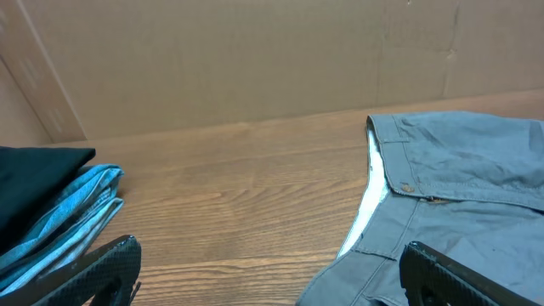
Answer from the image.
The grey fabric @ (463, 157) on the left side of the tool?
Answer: no
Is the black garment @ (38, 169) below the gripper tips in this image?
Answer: no
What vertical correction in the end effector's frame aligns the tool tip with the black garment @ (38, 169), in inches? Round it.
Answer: down by 3 in
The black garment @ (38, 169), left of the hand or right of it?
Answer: left
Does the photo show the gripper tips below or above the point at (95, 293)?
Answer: above
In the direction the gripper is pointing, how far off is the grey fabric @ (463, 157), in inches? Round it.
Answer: 12 in
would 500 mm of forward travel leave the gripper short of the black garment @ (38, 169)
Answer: no
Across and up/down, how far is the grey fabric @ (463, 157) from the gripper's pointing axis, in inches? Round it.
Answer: right by 11 in; down by 4 in
